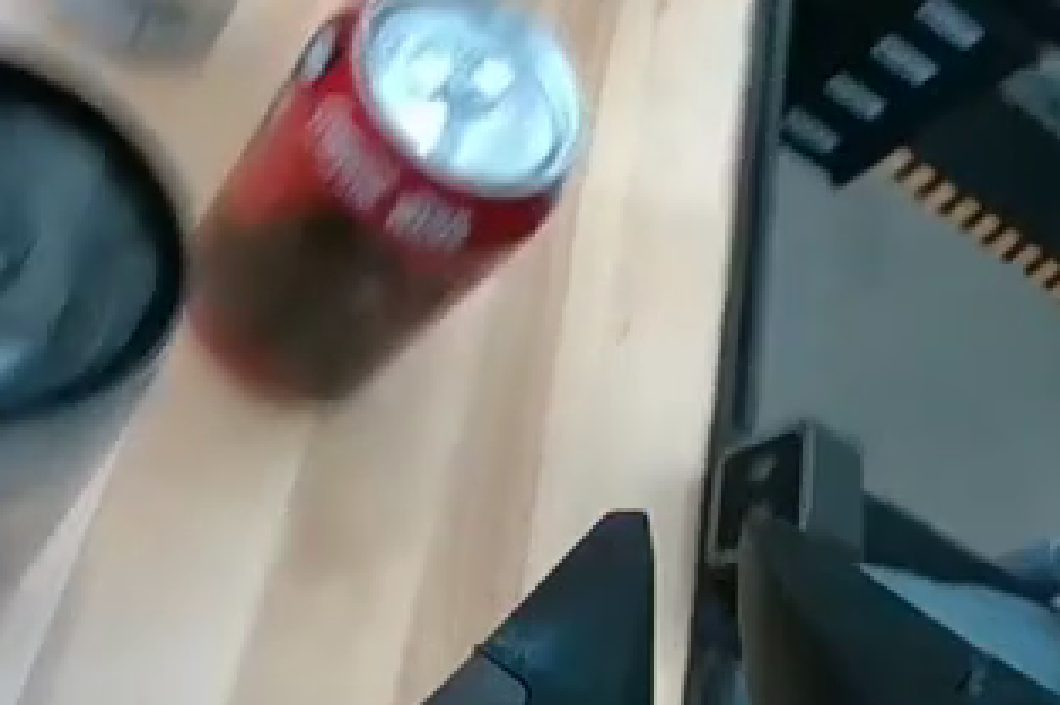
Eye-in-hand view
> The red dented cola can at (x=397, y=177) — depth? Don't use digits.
Twenty-three centimetres
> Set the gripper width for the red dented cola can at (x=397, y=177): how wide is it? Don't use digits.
Six centimetres
